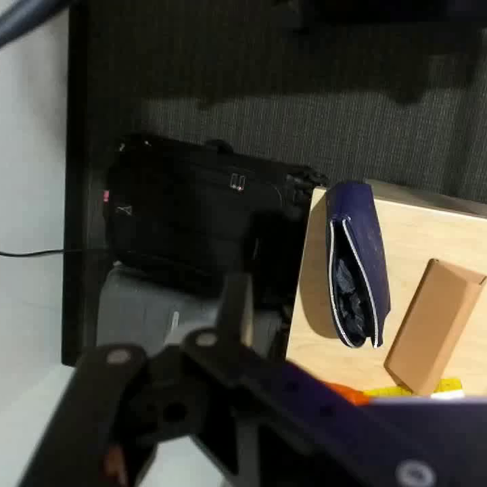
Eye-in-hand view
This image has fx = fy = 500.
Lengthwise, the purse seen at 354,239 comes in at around 189 millimetres.
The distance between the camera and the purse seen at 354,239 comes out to 513 millimetres.
